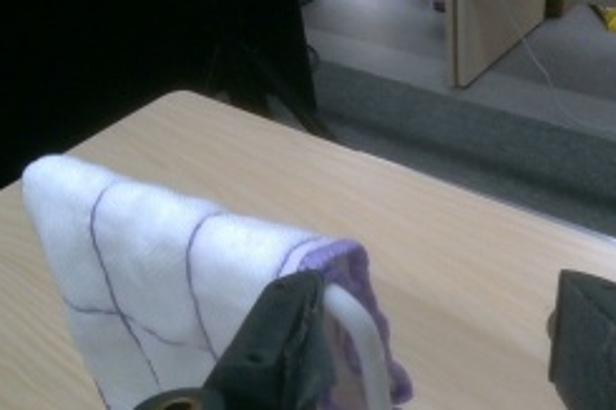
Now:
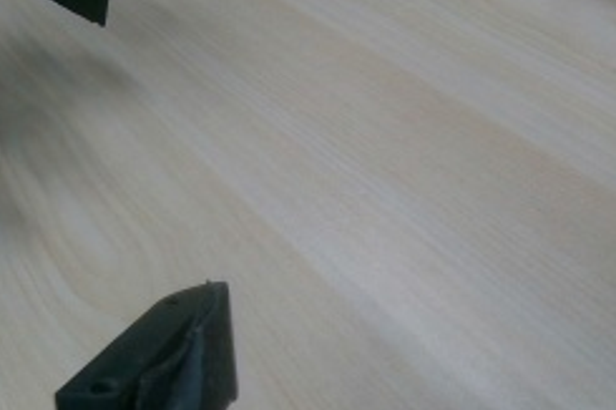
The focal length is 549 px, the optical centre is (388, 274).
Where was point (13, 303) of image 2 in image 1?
out of view
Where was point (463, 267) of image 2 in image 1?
out of view
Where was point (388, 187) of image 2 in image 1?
out of view
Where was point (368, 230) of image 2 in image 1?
out of view
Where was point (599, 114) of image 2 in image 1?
out of view
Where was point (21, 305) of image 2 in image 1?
out of view
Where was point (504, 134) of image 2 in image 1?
out of view
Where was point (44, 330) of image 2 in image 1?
out of view
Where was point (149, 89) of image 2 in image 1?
out of view
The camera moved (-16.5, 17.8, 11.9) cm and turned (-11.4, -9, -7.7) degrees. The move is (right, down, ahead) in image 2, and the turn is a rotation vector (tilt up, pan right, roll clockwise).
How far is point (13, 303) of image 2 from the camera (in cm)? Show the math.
In image 1: out of view, so can't triangulate
Depth ≈ 17.7 cm
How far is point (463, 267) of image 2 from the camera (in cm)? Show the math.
In image 1: out of view, so can't triangulate
Depth ≈ 15.9 cm
